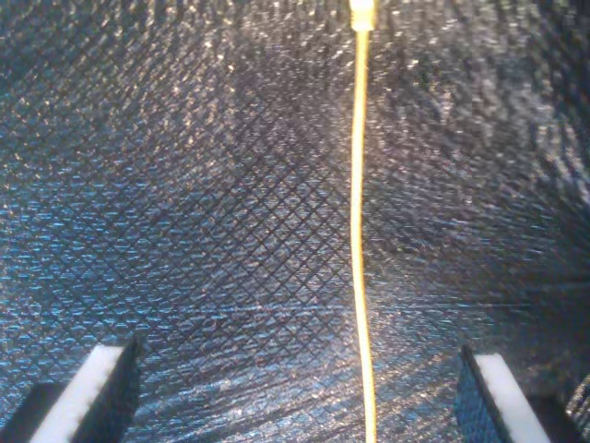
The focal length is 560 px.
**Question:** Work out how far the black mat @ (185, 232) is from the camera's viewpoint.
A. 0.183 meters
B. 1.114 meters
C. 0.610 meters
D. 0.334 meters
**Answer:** D

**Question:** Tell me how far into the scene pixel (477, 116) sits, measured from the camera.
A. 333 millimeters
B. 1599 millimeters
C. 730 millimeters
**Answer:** A

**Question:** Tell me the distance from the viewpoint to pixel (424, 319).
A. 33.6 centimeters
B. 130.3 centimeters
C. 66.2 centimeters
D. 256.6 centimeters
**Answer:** A

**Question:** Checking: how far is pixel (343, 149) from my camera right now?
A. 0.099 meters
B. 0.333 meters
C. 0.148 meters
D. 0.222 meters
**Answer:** B

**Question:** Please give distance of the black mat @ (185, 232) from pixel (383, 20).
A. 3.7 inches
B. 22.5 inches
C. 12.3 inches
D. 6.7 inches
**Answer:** D

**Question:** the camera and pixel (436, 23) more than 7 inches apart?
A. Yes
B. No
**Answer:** A

